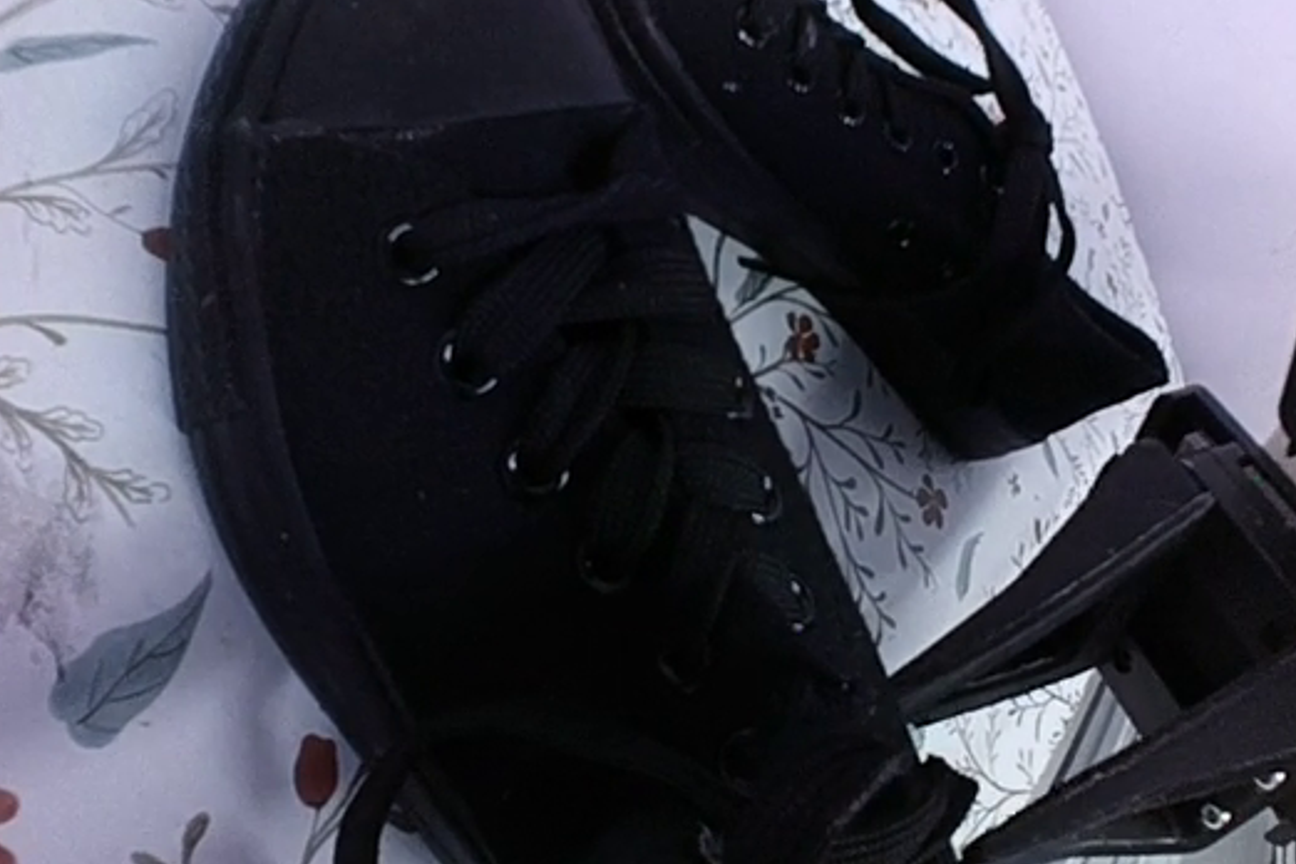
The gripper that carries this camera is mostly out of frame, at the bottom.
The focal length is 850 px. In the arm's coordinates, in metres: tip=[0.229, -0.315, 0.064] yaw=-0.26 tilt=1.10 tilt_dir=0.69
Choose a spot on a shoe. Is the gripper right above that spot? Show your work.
Shoe: pixel (517, 525)
Spot straight below the gripper: (630, 837)
Offset right in the picture ≈ -0.021 m
Offset up in the picture ≈ 0.041 m
Picture right, in the arm's axes = (cos(yaw), sin(yaw)) = (cos(-0.26), sin(-0.26)) = (0.966, -0.257)
Picture up, in the arm's axes = (-sin(yaw), cos(yaw)) = (0.257, 0.966)
Move = offset right × picture right + offset up × picture up = -0.021 × (0.966, -0.257) + 0.041 × (0.257, 0.966) = (-0.010, 0.045) m
Target = tip + move = (0.229, -0.315) + (-0.010, 0.045) = (0.219, -0.270) m
Length of the move = √((-0.010)² + 0.045²) = 0.046 m
Lined up (within 0.02 m)? 0.046 ≥ 0.02, so no
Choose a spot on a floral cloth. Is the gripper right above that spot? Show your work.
Floral cloth: pixel (157, 783)
Spot straight below the gripper: (630, 837)
Offset right in the picture ≈ -0.057 m
Offset up in the picture ≈ 0.001 m
Picture right, in the arm's axes = (cos(yaw), sin(yaw)) = (cos(-0.26), sin(-0.26)) = (0.966, -0.257)
Picture up, in the arm's axes = (-sin(yaw), cos(yaw)) = (0.257, 0.966)
Move = offset right × picture right + offset up × picture up = -0.057 × (0.966, -0.257) + 0.001 × (0.257, 0.966) = (-0.055, 0.016) m
Target = tip + move = (0.229, -0.315) + (-0.055, 0.016) = (0.174, -0.299) m
Length of the move = √((-0.055)² + 0.016²) = 0.057 m
Lined up (within 0.02 m)? 0.057 ≥ 0.02, so no
